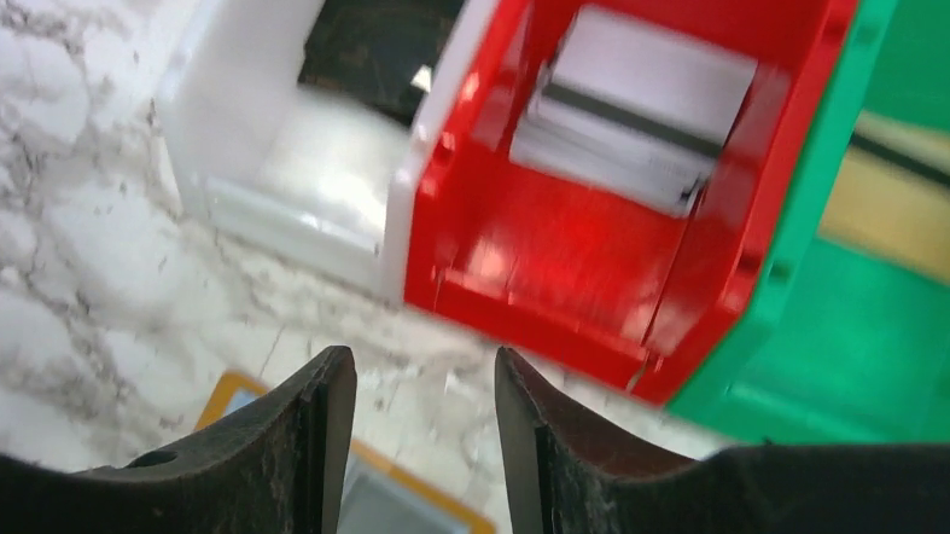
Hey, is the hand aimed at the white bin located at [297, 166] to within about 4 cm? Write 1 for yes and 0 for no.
0
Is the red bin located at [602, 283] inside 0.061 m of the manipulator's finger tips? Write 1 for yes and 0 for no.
0
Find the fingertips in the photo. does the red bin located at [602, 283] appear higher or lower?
Higher
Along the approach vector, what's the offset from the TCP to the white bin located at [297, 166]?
Approx. 157 mm
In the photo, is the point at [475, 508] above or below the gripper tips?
Below
